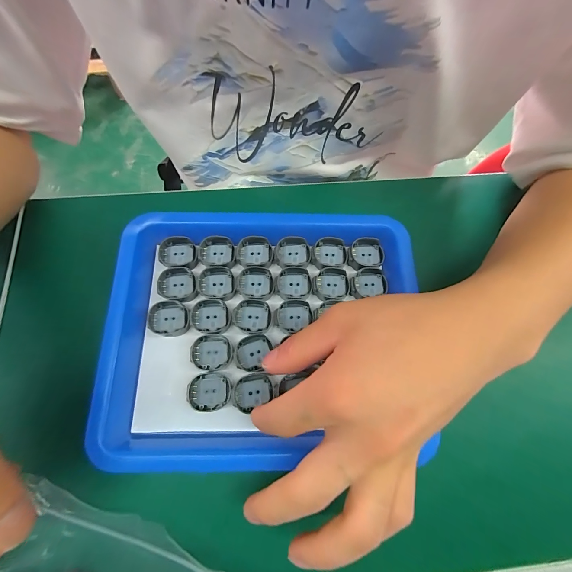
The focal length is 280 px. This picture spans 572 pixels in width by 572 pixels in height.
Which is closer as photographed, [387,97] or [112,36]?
[112,36]

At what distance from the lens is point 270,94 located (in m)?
0.21

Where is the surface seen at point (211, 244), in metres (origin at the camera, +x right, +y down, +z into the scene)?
(-0.060, -0.033, 0.229)

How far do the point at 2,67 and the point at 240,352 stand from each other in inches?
9.91

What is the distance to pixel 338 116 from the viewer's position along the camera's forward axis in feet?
0.75

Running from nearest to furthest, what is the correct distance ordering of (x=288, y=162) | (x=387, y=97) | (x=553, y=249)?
(x=553, y=249), (x=387, y=97), (x=288, y=162)

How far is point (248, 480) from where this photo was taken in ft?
0.67

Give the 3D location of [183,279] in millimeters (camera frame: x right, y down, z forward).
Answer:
(-79, -5, 219)

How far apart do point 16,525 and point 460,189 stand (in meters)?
0.37

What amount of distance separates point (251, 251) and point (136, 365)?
0.390ft

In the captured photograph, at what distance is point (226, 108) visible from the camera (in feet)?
0.74

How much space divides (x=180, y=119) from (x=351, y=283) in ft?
0.61

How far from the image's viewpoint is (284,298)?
0.22 meters

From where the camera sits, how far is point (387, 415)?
0.12 m

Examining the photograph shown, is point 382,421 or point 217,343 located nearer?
point 382,421

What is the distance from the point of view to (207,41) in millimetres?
182

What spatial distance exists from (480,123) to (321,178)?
13.0cm

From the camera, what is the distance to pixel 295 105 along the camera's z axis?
0.23 m

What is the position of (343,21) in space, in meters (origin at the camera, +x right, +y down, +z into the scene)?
(0.034, -0.155, 0.167)

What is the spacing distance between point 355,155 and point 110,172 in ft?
3.99

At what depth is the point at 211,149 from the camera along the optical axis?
0.25 metres

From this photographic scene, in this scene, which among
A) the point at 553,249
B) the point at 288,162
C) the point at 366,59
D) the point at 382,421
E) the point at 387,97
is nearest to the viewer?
the point at 382,421

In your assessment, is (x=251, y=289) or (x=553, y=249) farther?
(x=251, y=289)
